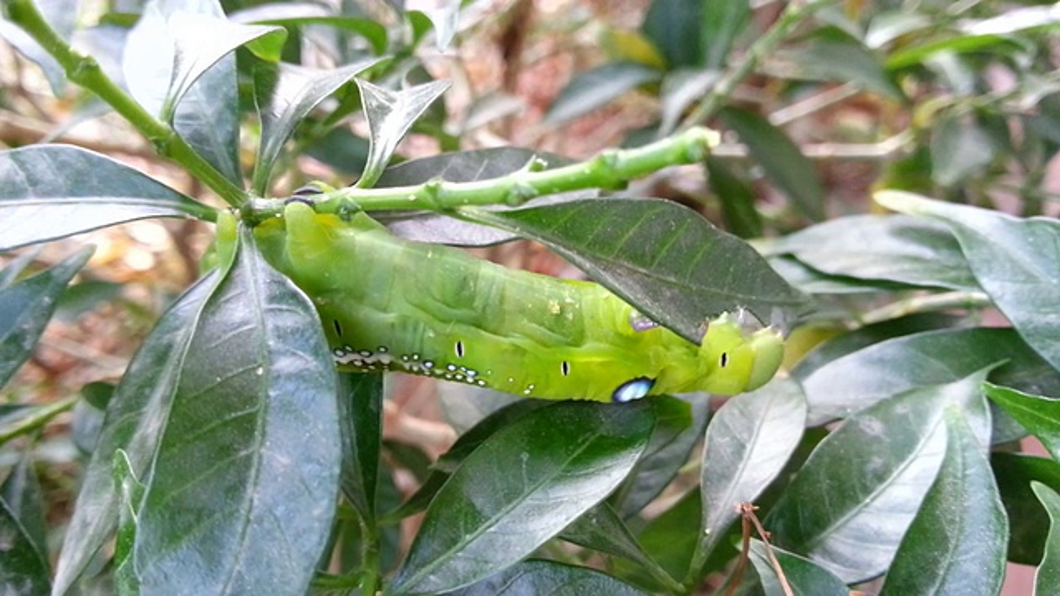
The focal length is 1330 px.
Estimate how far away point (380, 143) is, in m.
0.19
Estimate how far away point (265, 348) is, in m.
0.18
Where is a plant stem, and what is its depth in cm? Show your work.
Location: (515, 181)
Opposite edges: (247, 217), (717, 141)
Size in pixels = sqrt((717 - 247)^2 + (217 - 141)^2) = 476 px
Actual size: about 6.1 cm
Distance from the camera = focal length * actual size / size in pixels = 1330 * 6.1 / 476 = 17.0 cm
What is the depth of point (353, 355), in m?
0.21
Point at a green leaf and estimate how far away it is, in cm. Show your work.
Location: (658, 259)
Opposite edges: (462, 209), (804, 308)
Size in pixels = sqrt((804 - 462)^2 + (308 - 209)^2) = 356 px
Actual size: about 5.2 cm
Distance from the camera = focal length * actual size / size in pixels = 1330 * 5.2 / 356 = 19.4 cm
